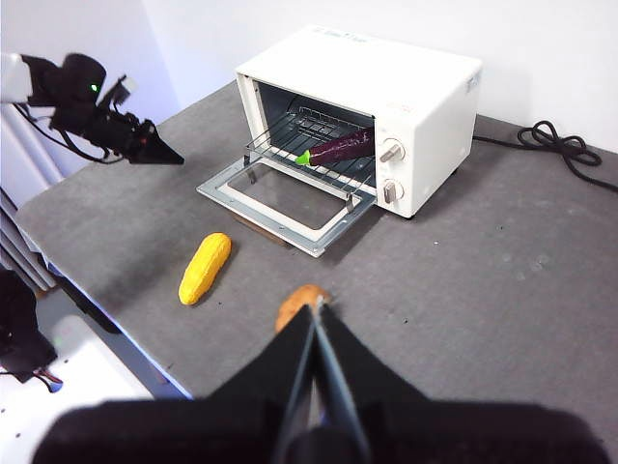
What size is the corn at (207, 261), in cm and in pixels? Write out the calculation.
Actual size: about 12.8 cm
Endpoints: (182, 303), (224, 234)
Size in pixels = sqrt((224 - 182)^2 + (303 - 234)^2) = 81 px
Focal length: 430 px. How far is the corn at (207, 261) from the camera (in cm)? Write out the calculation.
Distance = focal length * actual size / size in pixels = 430 * 12.8 / 81 = 68.0 cm
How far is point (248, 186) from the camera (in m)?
0.850
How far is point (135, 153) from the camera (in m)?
0.719
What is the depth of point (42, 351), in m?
0.607
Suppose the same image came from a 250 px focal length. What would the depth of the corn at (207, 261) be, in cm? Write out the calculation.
Distance = focal length * actual size / size in pixels = 250 * 12.8 / 81 = 39.5 cm
